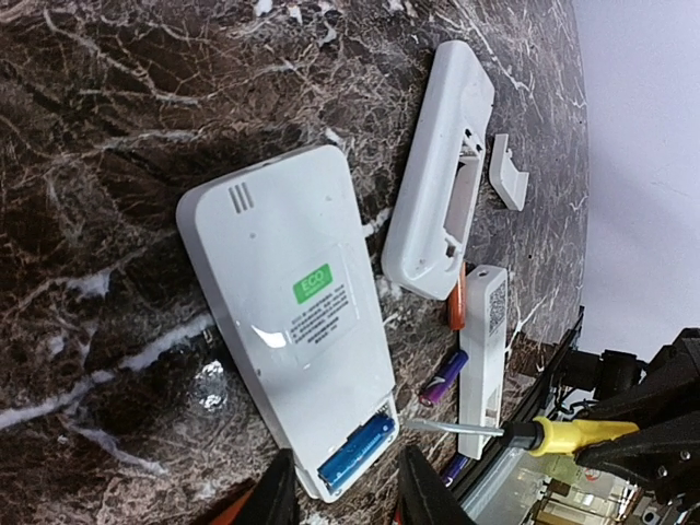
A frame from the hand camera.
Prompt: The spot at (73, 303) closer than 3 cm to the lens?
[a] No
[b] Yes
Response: a

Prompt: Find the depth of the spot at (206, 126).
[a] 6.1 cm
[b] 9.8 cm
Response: b

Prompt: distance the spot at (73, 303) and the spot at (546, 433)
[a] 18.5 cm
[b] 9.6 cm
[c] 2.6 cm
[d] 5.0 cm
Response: a

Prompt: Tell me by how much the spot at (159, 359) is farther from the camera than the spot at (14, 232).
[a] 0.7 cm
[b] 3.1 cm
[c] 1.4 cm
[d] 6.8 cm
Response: b

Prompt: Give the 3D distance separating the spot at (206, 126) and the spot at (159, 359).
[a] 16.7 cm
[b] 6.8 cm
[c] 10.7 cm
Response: b

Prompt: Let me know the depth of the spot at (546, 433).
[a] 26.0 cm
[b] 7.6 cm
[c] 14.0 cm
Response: c

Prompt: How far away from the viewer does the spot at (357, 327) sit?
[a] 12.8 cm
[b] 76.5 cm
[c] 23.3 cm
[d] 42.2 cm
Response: a

